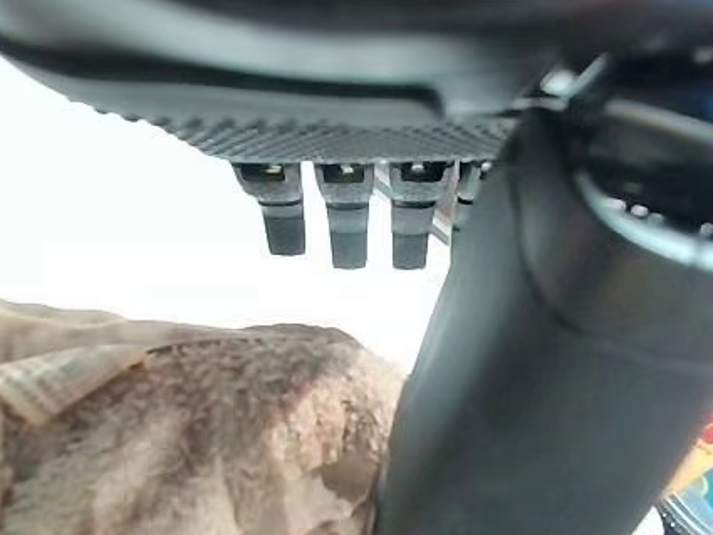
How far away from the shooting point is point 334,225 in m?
0.177

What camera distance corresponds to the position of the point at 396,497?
74mm

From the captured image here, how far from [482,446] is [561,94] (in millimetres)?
41

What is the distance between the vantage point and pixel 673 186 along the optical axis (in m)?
0.050

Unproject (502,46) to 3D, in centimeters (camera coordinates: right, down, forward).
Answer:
(1.5, -2.2, 5.1)

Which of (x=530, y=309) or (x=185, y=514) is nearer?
(x=530, y=309)

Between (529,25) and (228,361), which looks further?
(228,361)

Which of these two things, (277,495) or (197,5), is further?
(277,495)

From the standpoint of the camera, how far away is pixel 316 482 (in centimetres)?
10.3

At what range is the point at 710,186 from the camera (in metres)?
0.049

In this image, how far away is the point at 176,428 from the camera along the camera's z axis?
3.63 inches

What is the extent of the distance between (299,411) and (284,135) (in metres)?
0.058

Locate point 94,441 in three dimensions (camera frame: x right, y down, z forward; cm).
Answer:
(-4.3, 2.9, 8.6)

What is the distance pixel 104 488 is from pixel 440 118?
77mm

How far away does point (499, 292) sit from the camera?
0.172 feet

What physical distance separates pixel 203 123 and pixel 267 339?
5.5cm

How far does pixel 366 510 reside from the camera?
0.095 m

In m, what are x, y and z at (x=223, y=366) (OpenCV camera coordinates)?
(-0.026, 0.020, 0.101)

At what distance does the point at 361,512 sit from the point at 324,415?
2.1cm

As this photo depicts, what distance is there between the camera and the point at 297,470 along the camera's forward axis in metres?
0.101

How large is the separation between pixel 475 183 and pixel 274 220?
0.228ft
